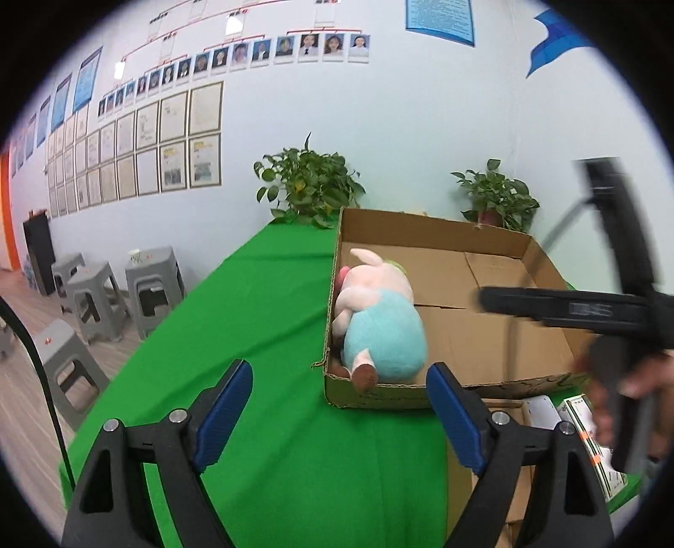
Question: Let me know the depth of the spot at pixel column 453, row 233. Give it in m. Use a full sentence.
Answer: From the viewpoint of this photo, the spot at pixel column 453, row 233 is 0.506 m away.

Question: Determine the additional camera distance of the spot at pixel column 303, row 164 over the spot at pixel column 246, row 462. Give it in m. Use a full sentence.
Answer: Along the depth axis, the spot at pixel column 303, row 164 lies beyond the spot at pixel column 246, row 462 by 0.835 m.

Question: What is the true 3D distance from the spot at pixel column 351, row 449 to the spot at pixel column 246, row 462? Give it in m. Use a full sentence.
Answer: The distance of the spot at pixel column 351, row 449 from the spot at pixel column 246, row 462 is about 0.111 m.

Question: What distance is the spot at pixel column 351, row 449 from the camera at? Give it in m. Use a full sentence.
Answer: Seen from the camera, the spot at pixel column 351, row 449 lies at a depth of 0.236 m.

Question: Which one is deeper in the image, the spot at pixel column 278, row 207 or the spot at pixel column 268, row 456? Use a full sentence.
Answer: Of the spot at pixel column 268, row 456 and the spot at pixel column 278, row 207, the camera is farther from the spot at pixel column 278, row 207.

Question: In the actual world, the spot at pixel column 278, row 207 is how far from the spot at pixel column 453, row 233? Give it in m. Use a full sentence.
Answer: The segment joining the spot at pixel column 278, row 207 and the spot at pixel column 453, row 233 has a length of 0.825 m.

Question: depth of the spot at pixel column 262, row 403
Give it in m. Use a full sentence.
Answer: The camera depth at the spot at pixel column 262, row 403 is 0.281 m.

